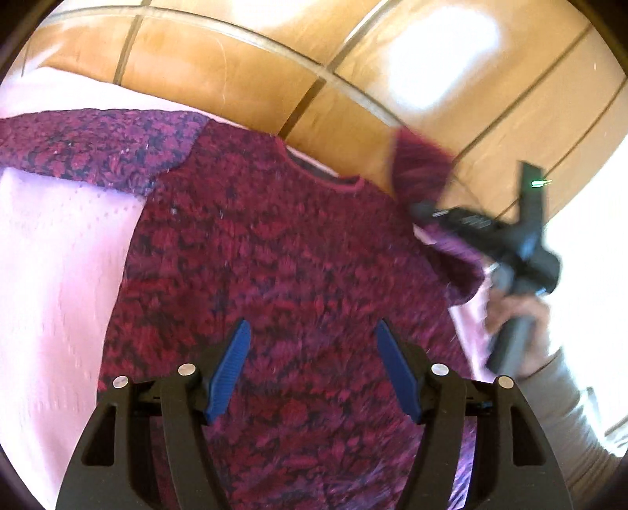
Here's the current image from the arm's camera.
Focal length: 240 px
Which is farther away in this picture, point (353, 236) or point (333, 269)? Point (353, 236).
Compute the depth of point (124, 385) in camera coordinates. About 2.2 inches.
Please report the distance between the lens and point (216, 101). About 14.6 inches.
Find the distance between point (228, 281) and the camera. About 6.3 inches.
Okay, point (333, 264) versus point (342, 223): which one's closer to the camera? Point (333, 264).
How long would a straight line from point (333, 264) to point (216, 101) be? About 16.0 inches.
